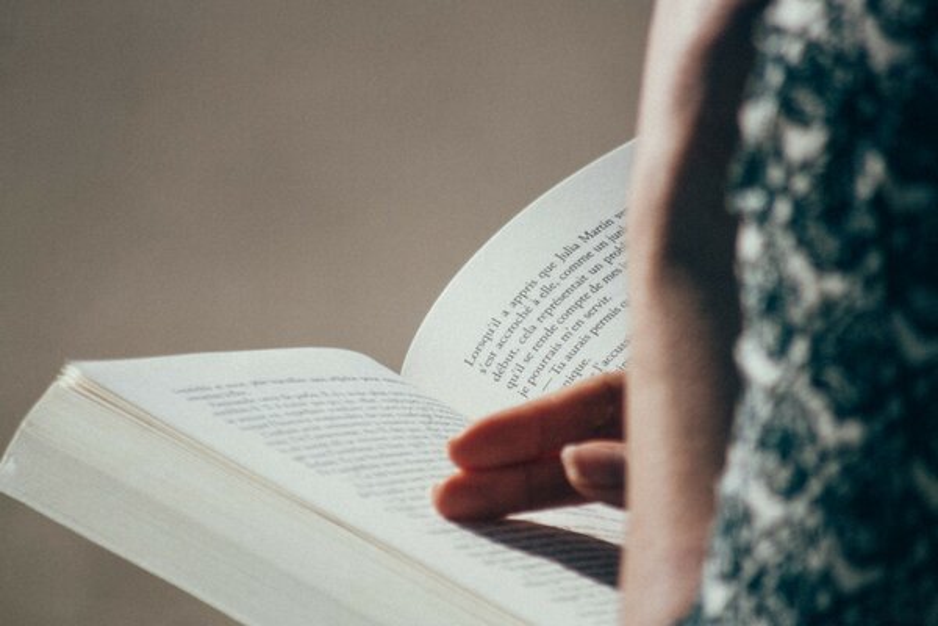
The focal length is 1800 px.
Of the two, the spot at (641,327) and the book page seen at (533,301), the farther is the book page seen at (533,301).
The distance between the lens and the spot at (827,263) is 0.279 metres.
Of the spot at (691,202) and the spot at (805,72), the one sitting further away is the spot at (691,202).
